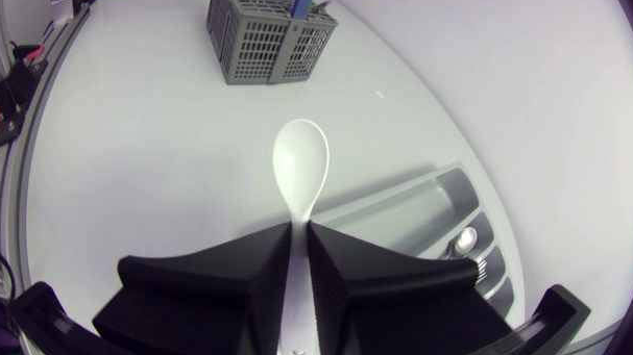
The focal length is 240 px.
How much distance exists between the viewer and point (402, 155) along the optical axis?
0.385 m

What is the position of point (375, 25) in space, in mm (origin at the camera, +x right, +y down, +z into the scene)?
(221, -537, 700)

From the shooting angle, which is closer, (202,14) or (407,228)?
(407,228)

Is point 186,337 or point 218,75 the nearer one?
point 186,337

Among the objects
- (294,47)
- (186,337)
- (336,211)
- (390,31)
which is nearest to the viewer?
(186,337)

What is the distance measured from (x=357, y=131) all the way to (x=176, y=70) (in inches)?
11.70

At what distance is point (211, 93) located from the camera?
0.287 metres

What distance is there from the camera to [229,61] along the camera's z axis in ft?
0.903

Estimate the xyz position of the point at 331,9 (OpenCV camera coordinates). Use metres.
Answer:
(0.060, -0.579, 0.672)

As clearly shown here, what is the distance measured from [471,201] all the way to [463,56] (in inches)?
17.07

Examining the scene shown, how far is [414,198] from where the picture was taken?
0.339 meters

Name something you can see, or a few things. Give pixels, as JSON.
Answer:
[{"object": "white spoon", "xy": [300, 169]}]

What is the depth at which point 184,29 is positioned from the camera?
1.102ft

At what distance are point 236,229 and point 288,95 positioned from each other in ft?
0.722

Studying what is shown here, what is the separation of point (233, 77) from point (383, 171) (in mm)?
257

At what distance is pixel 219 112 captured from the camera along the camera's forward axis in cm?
27.8

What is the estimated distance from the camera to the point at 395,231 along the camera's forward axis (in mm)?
297

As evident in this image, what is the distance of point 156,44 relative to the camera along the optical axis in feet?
0.959
